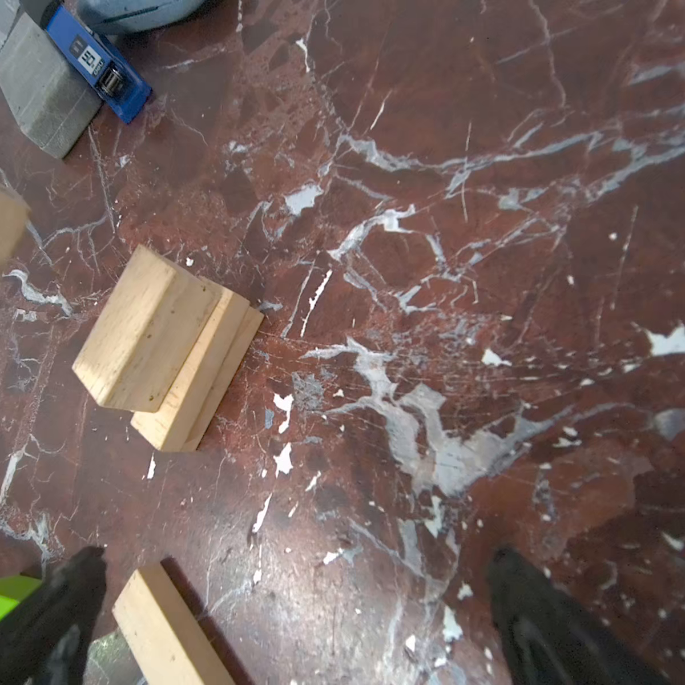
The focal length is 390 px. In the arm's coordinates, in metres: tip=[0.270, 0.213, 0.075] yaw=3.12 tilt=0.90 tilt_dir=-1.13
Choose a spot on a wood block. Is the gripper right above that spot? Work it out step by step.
Wood block: pixel (132, 355)
Where the gripper would land: (372, 532)
Gap right in the picture ≈ -0.075 m
Gap up in the picture ≈ 0.063 m
Picture right, in the arm's axes = (cos(yaw), sin(yaw)) = (cos(3.12), sin(3.12)) = (-1.000, 0.022)
Picture up, in the arm's axes = (-sin(yaw), cos(yaw)) = (-0.022, -1.000)
Move = gap right × picture right + gap up × picture up = -0.075 × (-1.000, 0.022) + 0.063 × (-0.022, -1.000) = (0.074, -0.065) m
Target = tip + move = (0.270, 0.213) + (0.074, -0.065) = (0.344, 0.148) m
Distance to move = √(0.074² + (-0.065)²) = 0.098 m
Lined up (within 0.02 m)? 0.098 ≥ 0.02, so no
